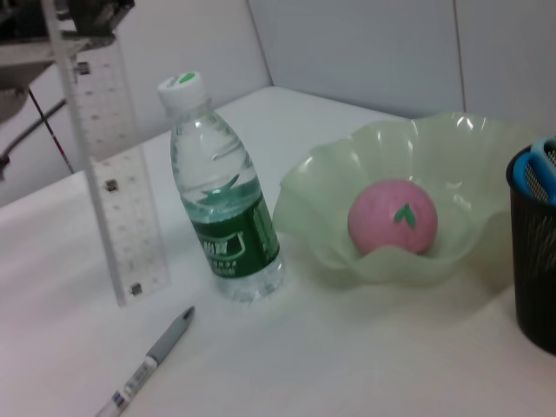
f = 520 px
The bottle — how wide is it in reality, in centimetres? around 5.9 centimeters
